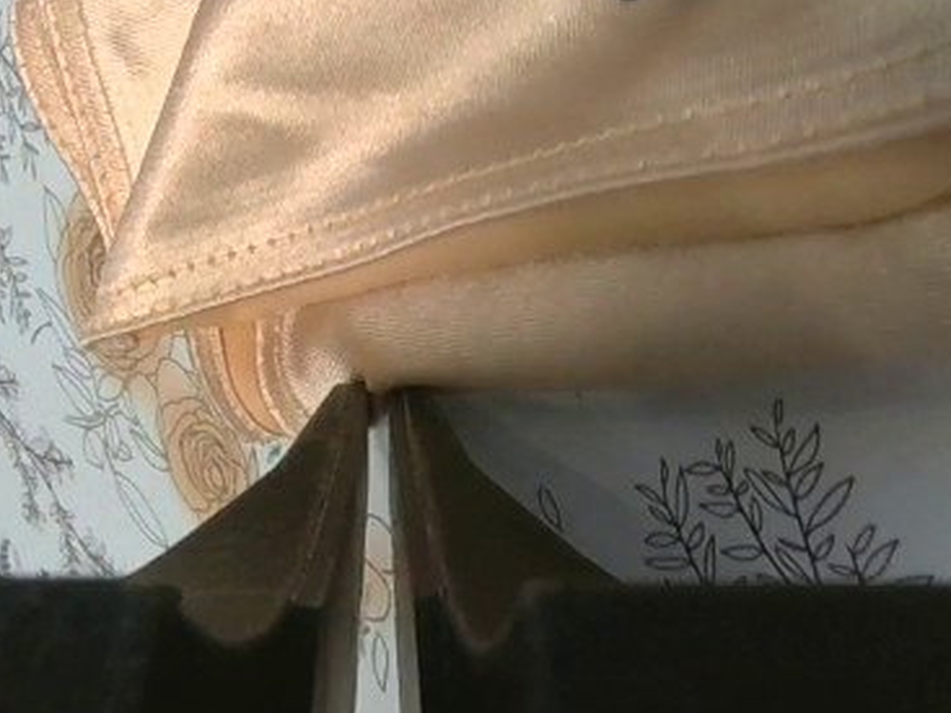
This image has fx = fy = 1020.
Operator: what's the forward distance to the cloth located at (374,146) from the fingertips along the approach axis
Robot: About 16 mm.
